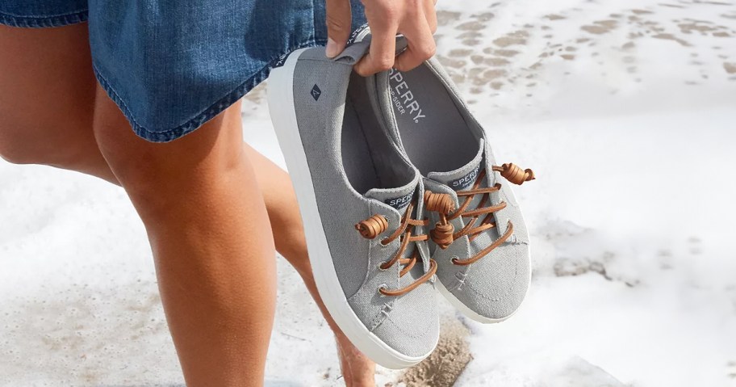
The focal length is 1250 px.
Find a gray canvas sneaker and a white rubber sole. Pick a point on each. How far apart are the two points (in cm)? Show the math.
Gray canvas sneaker: pixel (357, 208), depth ≈ 94.8 cm
White rubber sole: pixel (314, 223), depth ≈ 96.8 cm
Difference in the image plane ≈ 3.6 cm
Depth difference = 96.8 − 94.8 = 2.0 cm
Total distance = √(difference in the image plane² + depth difference²) = √(3.6² + 2.0²) = 4.1 cm
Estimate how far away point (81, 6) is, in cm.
89.2
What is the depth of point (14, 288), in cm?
133.9
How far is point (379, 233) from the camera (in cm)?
93.4
